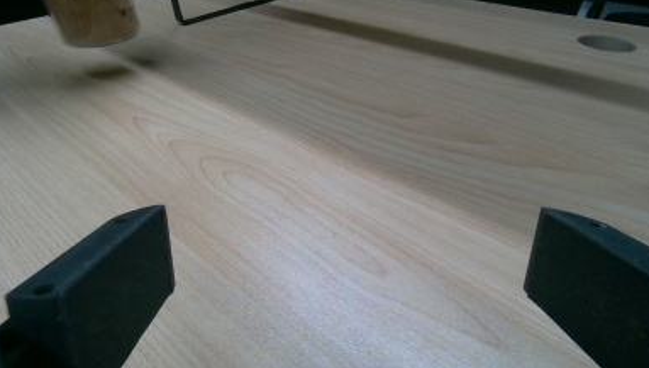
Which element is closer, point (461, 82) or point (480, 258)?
point (480, 258)

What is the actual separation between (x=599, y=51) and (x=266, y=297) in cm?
34.7

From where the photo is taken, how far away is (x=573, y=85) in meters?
0.268

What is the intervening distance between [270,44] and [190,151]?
0.569 ft

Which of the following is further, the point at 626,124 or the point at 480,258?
the point at 626,124

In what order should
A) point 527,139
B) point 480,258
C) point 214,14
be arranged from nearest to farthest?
point 480,258 < point 527,139 < point 214,14

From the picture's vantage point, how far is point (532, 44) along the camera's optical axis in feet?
1.079

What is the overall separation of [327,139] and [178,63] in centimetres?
16.1

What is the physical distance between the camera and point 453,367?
0.110 m

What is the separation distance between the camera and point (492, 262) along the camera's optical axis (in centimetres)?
14.4

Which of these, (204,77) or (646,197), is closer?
(646,197)

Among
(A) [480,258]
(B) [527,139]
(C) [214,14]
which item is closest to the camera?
(A) [480,258]

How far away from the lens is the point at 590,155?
202mm

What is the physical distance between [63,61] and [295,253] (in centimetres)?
27.5

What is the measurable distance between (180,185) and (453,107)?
0.572ft

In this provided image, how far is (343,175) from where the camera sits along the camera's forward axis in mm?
185

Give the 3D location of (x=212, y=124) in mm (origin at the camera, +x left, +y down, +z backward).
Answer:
(67, -36, -220)

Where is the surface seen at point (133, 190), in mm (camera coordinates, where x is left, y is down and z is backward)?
(89, 3, -168)

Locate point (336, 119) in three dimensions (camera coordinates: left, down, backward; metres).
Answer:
(-0.007, -0.040, -0.228)

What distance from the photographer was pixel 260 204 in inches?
6.49

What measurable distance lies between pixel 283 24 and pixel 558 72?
0.251m

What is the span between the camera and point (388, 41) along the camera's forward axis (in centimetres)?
34.0

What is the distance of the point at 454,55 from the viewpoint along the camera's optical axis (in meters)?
0.315
